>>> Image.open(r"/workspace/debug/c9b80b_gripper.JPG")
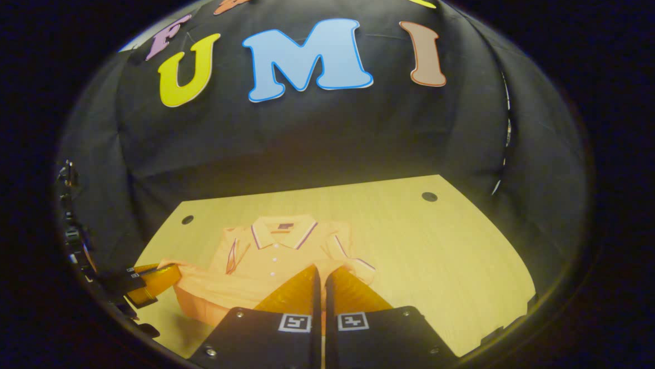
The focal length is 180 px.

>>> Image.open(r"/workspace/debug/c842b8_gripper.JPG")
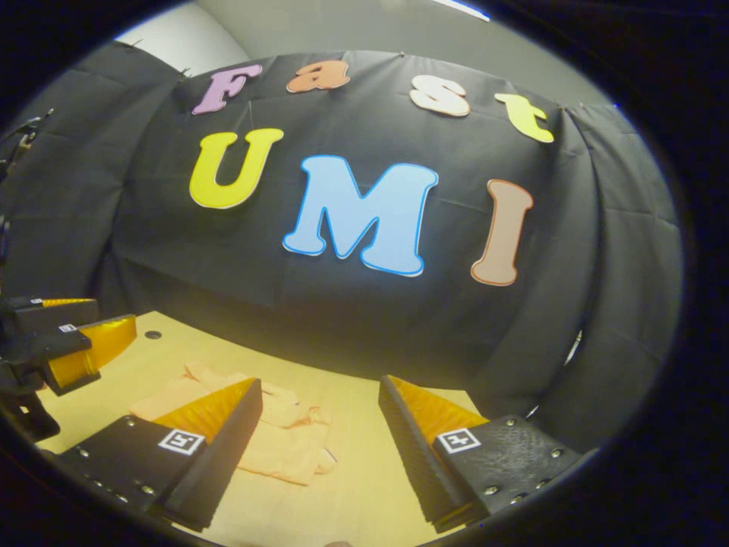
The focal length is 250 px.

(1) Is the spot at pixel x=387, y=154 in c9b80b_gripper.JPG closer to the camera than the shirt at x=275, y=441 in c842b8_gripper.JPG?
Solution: No.
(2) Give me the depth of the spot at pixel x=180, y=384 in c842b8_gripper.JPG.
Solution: 0.346 m.
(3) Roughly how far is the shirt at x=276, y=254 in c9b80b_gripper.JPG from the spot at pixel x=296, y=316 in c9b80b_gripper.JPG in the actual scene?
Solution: 0.327 m.
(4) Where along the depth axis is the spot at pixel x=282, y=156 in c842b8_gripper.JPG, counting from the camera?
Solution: 0.556 m.
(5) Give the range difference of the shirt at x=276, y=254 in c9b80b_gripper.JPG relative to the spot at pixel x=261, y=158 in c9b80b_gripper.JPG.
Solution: -0.171 m.
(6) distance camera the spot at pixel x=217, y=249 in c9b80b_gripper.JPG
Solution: 0.356 m.
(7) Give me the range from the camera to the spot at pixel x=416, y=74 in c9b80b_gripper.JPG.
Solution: 0.382 m.
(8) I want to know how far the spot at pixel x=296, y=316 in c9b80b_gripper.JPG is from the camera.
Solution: 0.061 m.
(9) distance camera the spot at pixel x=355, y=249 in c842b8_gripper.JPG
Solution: 0.565 m.
